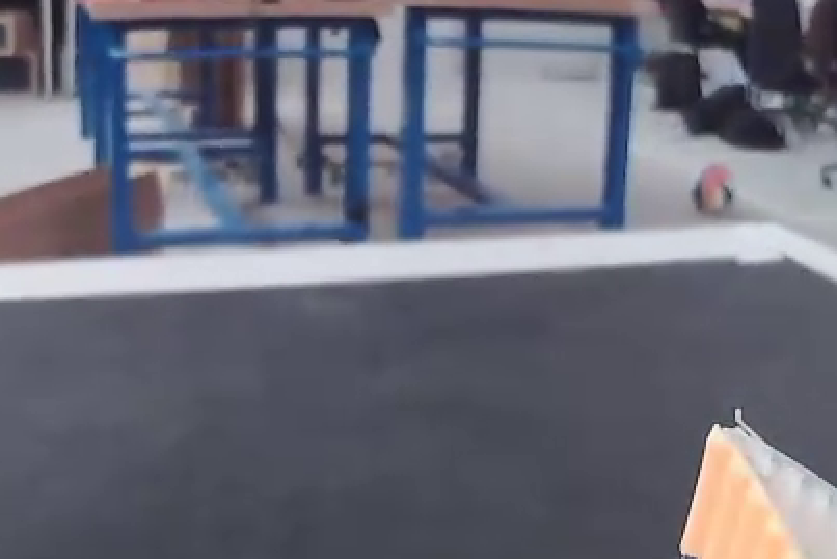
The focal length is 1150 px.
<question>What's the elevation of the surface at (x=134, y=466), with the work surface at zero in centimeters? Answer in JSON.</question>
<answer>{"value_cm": 0.0}</answer>
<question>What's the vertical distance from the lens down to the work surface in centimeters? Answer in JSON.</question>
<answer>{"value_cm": 29.5}</answer>
